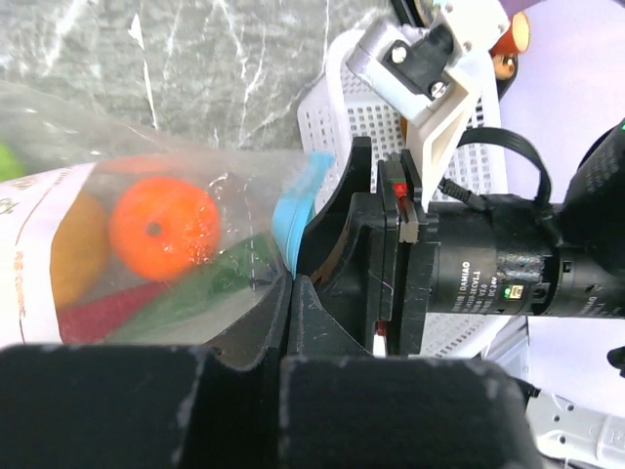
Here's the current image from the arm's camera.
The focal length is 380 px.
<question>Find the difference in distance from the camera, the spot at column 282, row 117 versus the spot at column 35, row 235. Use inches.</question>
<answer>around 8.0 inches</answer>
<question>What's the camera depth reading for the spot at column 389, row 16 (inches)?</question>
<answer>around 19.2 inches</answer>
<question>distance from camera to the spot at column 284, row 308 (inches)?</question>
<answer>around 4.2 inches</answer>
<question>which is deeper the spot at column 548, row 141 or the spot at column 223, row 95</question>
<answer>the spot at column 548, row 141</answer>
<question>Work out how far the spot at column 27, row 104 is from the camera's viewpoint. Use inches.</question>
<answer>around 10.5 inches</answer>
